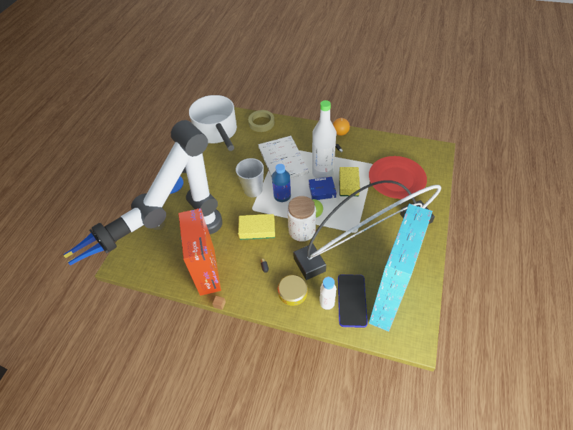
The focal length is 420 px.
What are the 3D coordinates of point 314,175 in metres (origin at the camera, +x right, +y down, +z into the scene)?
(0.100, -0.138, 1.495)

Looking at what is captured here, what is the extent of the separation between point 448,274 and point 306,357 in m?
0.747

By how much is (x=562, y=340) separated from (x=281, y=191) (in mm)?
1322

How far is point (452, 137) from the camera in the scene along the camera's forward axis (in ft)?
8.022

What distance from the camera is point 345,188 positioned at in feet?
4.627

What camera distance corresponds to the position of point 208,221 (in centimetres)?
134.5

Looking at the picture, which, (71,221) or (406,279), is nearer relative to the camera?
(406,279)

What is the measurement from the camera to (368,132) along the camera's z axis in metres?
1.624

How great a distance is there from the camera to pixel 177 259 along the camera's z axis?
1.320 metres

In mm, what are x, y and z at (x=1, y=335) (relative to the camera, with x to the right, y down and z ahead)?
(-1233, 521, 1832)

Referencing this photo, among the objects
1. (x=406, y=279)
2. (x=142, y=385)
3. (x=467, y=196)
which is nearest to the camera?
(x=406, y=279)

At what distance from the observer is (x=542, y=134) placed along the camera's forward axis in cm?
242.9

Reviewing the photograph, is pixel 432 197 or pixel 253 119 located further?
pixel 253 119

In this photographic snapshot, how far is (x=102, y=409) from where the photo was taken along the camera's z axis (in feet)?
5.364

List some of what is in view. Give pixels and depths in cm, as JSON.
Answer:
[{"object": "bottle", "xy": [281, 183], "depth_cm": 136.1}, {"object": "jar", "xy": [301, 218], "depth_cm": 124.0}, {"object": "phone", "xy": [352, 301], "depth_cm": 120.2}, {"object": "sponge", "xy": [349, 180], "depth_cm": 142.9}]

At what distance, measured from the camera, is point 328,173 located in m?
1.470

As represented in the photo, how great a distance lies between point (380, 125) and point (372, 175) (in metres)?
1.160

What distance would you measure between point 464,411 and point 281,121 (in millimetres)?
1300
